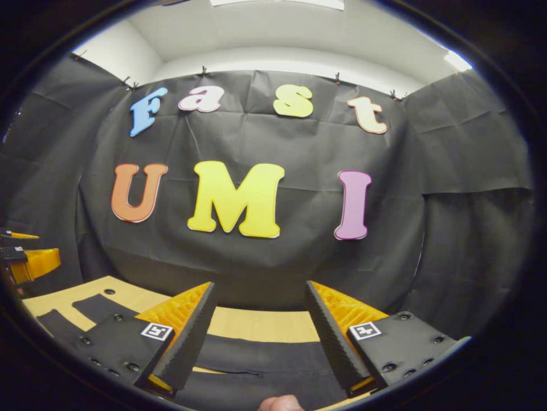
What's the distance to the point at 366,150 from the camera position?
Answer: Its depth is about 29.4 inches.
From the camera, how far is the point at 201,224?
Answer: 25.4 inches.
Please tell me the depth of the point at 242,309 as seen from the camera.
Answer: It's about 24.4 inches away.
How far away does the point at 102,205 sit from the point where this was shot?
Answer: Around 23.1 inches.
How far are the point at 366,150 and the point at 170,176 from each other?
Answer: roughly 34.3 inches
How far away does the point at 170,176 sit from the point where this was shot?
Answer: 25.6 inches or so.
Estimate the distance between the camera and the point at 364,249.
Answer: About 27.2 inches.
